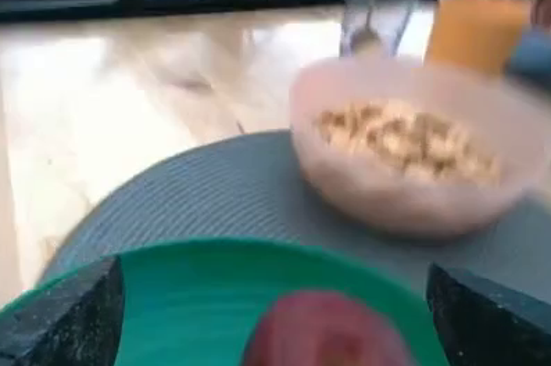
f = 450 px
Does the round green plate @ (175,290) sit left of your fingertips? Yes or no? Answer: yes
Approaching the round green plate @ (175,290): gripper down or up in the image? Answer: down
